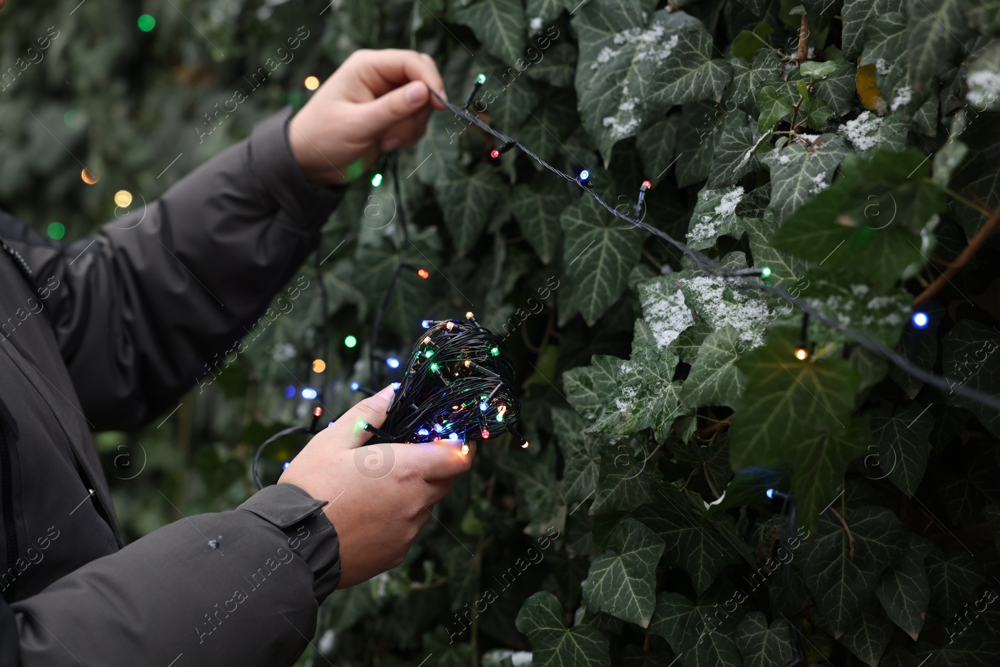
Query: Of the tangled bundle of lights and the ivy leaf seen at [865, 218], which has the smaller depth?
Result: the ivy leaf
Query: Does the spot at pixel [900, 210] lie farther from the camera than the sleeve cuff seen at [302, 531]? Return a boolean.
Result: false
Query: Tell me the distance between the camera and the spot at pixel [346, 570]. Roughly is fine.
Result: around 61 cm
